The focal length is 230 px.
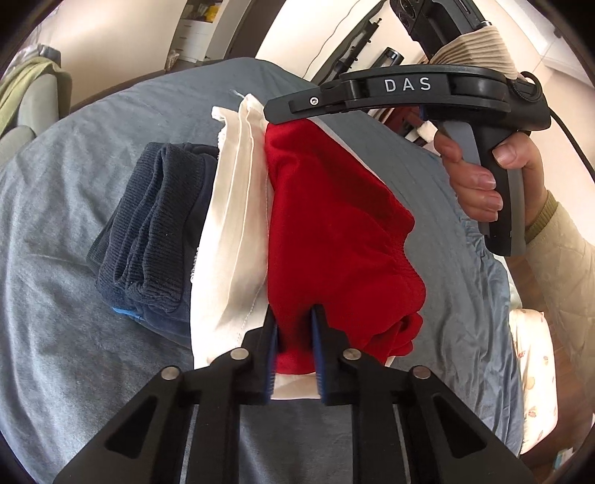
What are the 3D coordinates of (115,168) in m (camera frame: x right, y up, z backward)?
(-0.272, 0.129, -0.251)

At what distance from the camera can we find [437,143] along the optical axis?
11.9cm

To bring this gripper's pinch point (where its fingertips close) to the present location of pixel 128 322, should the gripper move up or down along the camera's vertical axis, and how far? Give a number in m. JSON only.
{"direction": "down", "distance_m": 0.033}

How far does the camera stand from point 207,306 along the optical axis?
3.99 inches

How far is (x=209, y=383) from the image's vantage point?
61 millimetres

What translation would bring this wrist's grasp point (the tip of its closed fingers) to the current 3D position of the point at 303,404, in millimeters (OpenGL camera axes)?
(10, -129, -81)

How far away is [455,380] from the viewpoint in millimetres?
336

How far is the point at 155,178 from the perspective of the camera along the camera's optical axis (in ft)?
0.323

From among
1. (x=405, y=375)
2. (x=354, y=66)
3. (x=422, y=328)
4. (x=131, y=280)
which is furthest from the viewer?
(x=354, y=66)

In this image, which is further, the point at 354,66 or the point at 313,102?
the point at 354,66

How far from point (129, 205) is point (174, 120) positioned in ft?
1.308

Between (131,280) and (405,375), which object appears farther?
(131,280)

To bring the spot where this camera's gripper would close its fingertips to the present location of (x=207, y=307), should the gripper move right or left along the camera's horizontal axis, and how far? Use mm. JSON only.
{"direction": "left", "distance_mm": 41}

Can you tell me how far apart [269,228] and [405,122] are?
152.9cm

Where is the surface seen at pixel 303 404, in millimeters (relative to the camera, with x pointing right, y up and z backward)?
(10, -164, -211)

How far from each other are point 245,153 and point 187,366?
0.637 ft

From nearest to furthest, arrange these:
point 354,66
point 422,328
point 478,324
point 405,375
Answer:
point 405,375 < point 422,328 < point 478,324 < point 354,66

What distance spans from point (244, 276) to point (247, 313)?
1.9cm

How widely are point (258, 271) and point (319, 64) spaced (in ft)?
5.799

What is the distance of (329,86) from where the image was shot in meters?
0.098

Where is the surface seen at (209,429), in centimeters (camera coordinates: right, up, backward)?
(-2.1, -4.4, -4.2)

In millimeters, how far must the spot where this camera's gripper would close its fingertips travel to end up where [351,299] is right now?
34

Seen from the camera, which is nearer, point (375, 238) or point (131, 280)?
point (131, 280)

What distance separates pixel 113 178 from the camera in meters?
0.243

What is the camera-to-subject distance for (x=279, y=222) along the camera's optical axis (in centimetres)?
11.3

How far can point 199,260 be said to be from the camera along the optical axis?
9.9 centimetres

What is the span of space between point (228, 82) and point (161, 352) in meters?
0.798
